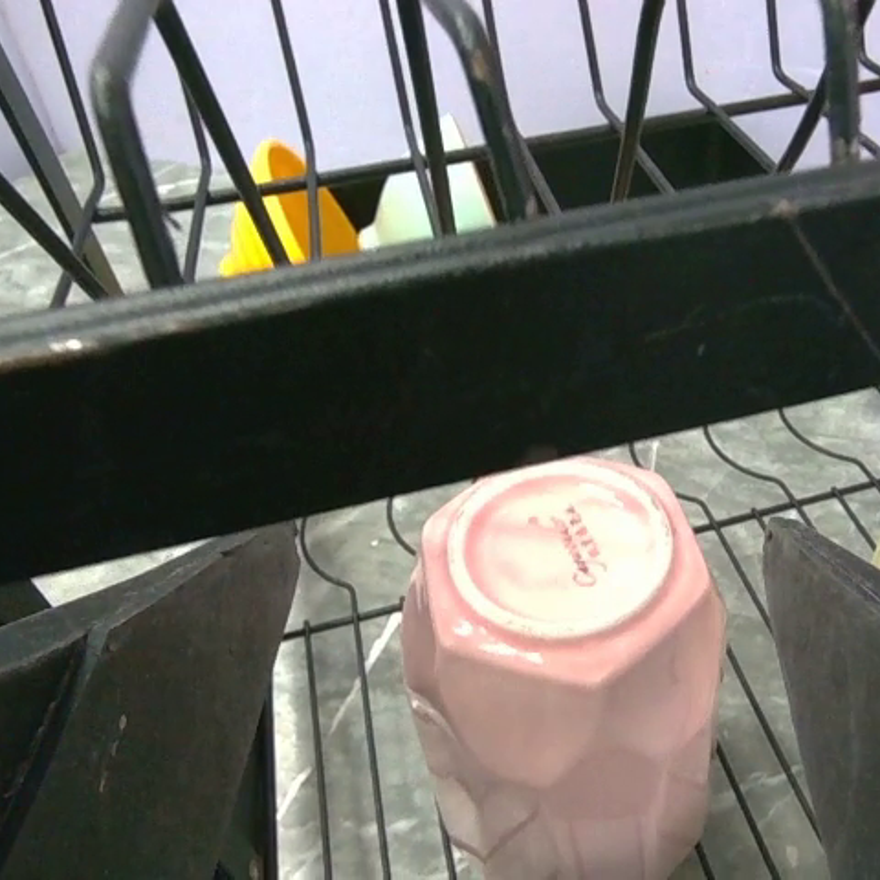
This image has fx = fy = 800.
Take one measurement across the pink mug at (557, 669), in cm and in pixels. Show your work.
Actual span ≈ 6.9 cm
Endpoints: (406, 669), (721, 669)
Span in the image = 721 - 406 = 315 px
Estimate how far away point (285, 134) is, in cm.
59.1
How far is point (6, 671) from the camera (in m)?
0.07
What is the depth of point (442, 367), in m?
0.05
